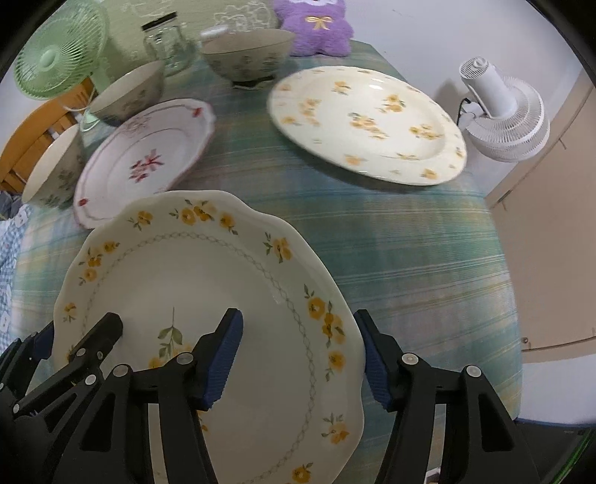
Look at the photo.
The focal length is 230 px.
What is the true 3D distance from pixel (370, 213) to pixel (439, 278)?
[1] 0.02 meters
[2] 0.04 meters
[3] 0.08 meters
3
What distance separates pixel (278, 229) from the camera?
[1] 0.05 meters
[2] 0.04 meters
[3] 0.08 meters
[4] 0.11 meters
4
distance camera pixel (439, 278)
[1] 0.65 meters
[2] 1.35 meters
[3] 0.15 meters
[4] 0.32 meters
3
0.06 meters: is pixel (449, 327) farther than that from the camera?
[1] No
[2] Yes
2
